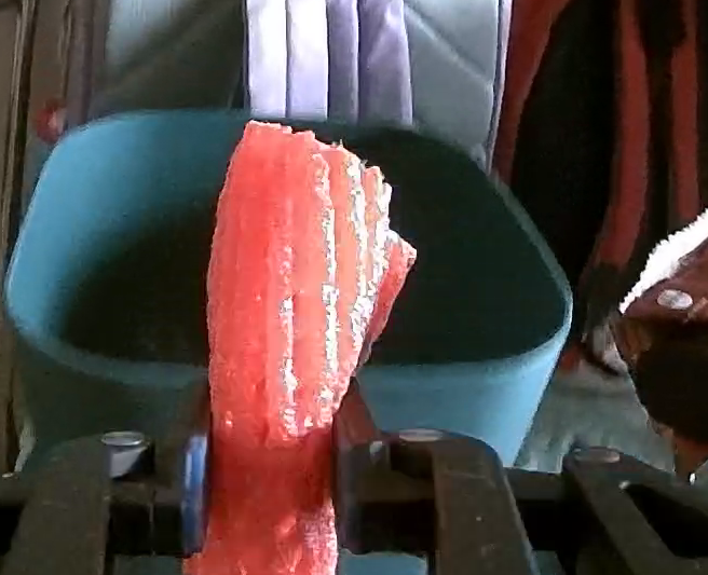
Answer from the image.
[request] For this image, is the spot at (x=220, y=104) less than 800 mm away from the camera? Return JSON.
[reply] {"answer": true}
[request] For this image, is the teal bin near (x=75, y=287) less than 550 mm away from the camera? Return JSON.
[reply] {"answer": true}
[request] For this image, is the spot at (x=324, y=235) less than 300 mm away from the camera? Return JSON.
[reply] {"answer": true}
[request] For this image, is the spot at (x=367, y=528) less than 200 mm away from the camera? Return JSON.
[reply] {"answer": true}
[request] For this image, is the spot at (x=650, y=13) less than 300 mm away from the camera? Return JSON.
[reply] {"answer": false}
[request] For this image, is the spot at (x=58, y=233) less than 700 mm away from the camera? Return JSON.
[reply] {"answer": true}
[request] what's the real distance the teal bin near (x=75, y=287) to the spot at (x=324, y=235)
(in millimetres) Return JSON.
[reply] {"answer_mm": 323}
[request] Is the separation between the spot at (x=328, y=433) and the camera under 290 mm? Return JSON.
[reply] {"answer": true}
